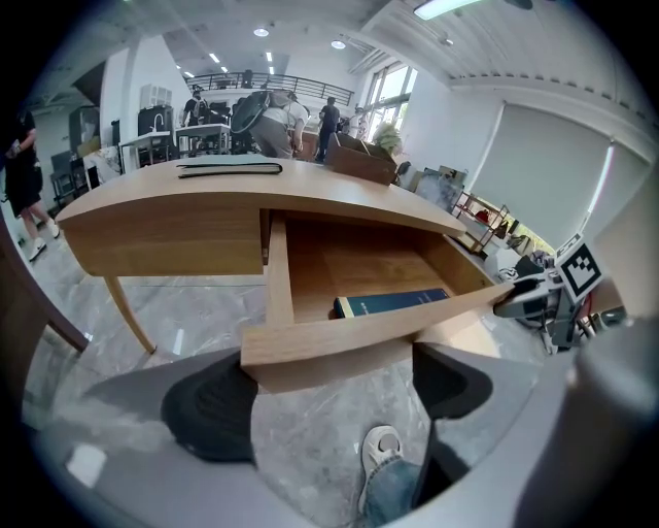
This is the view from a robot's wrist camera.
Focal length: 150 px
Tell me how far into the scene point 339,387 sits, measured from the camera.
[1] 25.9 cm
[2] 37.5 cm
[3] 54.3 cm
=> 2
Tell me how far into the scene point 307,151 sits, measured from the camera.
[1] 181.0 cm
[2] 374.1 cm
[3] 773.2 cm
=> 1
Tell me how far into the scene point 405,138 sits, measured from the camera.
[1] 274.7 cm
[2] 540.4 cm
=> 1
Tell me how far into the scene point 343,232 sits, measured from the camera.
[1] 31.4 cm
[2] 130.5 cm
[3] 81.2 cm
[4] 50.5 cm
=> 1
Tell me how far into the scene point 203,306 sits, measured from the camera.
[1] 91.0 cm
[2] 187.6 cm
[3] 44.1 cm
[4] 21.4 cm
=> 3
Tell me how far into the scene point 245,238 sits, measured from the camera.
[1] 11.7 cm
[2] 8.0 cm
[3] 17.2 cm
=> 3
